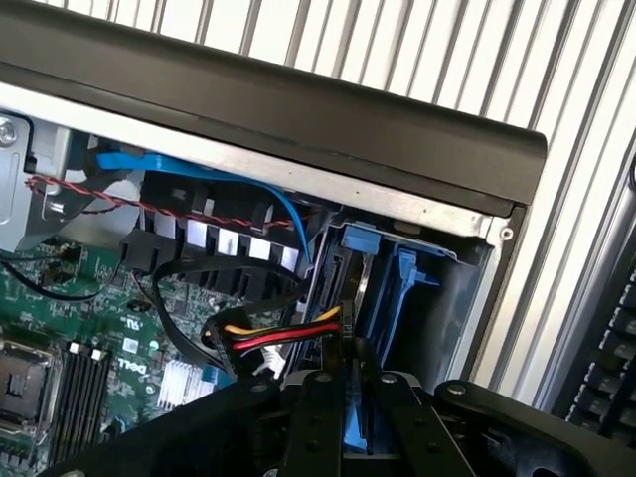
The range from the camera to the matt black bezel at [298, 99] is 16 centimeters.
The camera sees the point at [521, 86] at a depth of 31 centimeters.
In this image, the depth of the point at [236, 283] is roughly 25 centimeters.
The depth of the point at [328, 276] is 19 centimeters.
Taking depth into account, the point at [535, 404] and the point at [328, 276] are 27 centimeters apart.
